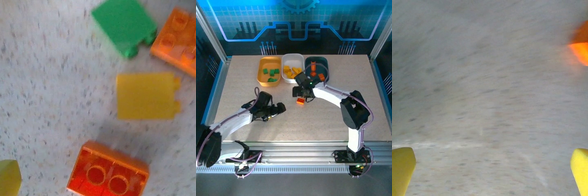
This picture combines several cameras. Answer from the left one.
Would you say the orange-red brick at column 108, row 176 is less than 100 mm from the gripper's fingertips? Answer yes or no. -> yes
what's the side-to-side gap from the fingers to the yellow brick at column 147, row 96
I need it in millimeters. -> right: 23 mm
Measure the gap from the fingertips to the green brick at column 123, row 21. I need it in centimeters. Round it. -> about 10 cm
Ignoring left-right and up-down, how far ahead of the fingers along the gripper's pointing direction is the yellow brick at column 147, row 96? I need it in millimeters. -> about 58 mm
